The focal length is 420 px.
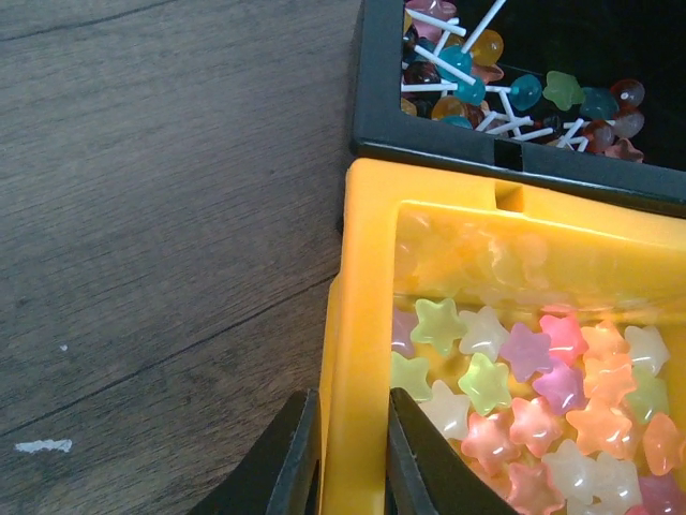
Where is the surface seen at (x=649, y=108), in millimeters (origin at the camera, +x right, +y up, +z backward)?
(143, 72, -197)

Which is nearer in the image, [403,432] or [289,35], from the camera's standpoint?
[403,432]

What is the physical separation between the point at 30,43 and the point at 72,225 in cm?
7.7

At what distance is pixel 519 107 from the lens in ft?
0.619

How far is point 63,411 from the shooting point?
5.08 inches

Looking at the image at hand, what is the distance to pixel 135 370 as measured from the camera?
0.448 feet

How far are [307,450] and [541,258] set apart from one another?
0.077 meters

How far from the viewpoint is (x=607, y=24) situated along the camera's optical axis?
7.08 inches

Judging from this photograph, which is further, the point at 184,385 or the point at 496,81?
the point at 496,81

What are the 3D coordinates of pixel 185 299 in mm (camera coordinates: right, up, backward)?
(-56, -13, -146)

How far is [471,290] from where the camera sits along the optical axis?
141mm

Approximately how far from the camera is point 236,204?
15.9 cm

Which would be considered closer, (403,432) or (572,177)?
(403,432)

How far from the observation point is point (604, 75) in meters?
0.201

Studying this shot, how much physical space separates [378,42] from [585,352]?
13.5cm

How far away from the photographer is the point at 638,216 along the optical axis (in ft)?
0.327

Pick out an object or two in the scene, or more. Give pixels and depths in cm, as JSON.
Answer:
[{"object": "black plastic bin", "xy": [429, 140], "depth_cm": 8.8}, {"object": "yellow plastic bin", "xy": [358, 279], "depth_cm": 8.0}]

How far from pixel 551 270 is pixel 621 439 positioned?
85 millimetres
